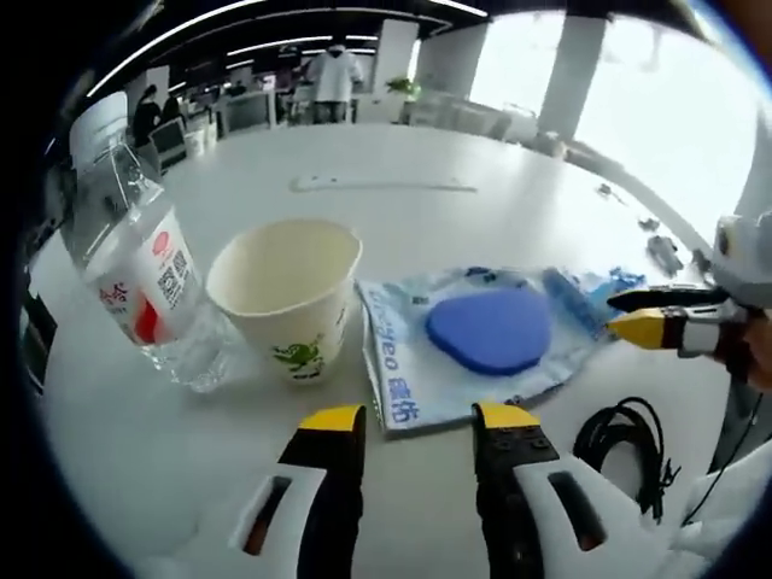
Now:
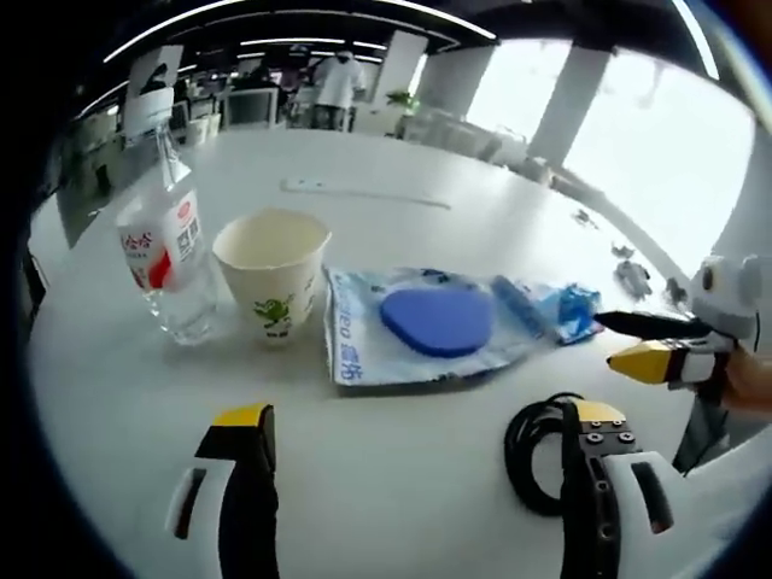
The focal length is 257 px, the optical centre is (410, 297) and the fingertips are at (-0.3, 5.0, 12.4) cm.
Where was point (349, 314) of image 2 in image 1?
[392, 338]
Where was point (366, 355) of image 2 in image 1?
[418, 387]
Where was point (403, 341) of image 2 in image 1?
[459, 363]
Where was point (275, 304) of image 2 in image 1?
[300, 348]
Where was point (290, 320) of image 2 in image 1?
[321, 359]
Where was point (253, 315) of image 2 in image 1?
[274, 360]
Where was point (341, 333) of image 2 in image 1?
[387, 365]
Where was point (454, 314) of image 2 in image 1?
[508, 320]
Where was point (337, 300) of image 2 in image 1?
[376, 324]
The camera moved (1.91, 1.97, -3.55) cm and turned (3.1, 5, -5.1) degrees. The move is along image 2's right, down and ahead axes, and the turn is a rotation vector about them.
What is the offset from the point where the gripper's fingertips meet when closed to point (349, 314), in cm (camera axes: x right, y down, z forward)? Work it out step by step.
In image 1: (392, 338)
Lens distortion: small
With the camera's turn undone = (392, 338) rotated by (-3.1, -5, 5.1) degrees = (365, 350)
Shift in y = 350 − 314 = 36 px
Pixels from centre = 350 − 297 = 53 px
Depth = (focal length × move down − pixels from centre × move ahead) / shift = (257 × 1.97 − 53 × (-3.55)) / 36 = (506.29 − (-188.15)) / 36 = 694.44 / 36 = 19.3 cm
Right of the camera = (x − centre x) × depth / focal length = (349 − 410) × 19.3 / 257 = -4.6 cm
Down from the camera = (y − centre y) × depth / focal length = (314 − 297) × 19.3 / 257 = 1.3 cm
Offset = (right, down, depth) − fingertips = (-4.6, 1.3, 19.3) − (-0.3, 5.0, 12.4) = (-4.3, -3.7, 6.9) cm
Between the fingers? no
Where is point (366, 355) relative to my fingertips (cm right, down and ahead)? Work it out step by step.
In image 1: (418, 387)
Lens distortion: small
With the camera's turn undone = (418, 387) rotated by (-3.1, -5, 5.1) degrees = (387, 403)
Shift in y = 403 − 355 = 48 px
Pixels from centre = 403 − 297 = 106 px
Depth = (focal length × move down − pixels from centre × move ahead) / shift = (257 × 1.97 − 106 × (-3.55)) / 48 = (506.29 − (-376.3)) / 48 = 882.59 / 48 = 18.4 cm
Right of the camera ≈ -3.3 cm
Down from the camera ≈ 4.2 cm
Offset = (right, down, depth) − fingertips = (-3.3, 4.2, 18.4) − (-0.3, 5.0, 12.4) = (-3.0, -0.8, 6.0) cm
Between the fingers? no
